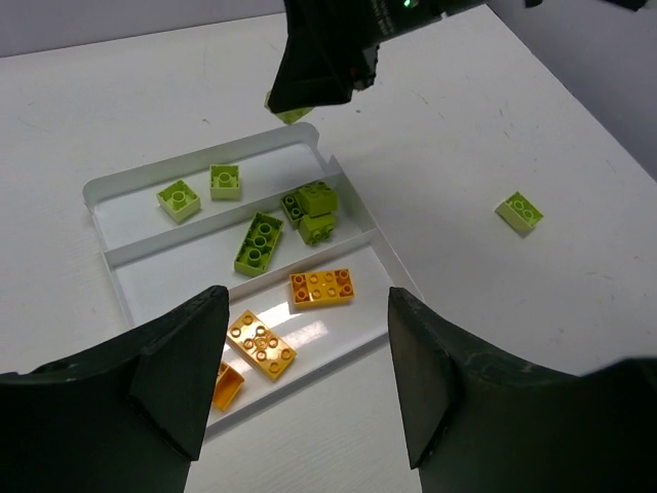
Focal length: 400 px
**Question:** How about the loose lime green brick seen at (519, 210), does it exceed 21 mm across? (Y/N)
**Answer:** Y

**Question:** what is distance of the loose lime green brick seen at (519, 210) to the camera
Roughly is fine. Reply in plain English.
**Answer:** Measured from the camera, the loose lime green brick seen at (519, 210) is 507 mm away.

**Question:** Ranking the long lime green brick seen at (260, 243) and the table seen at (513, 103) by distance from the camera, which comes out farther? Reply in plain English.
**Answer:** Ranking the long lime green brick seen at (260, 243) and the table by depth, the farther comes out as the table.

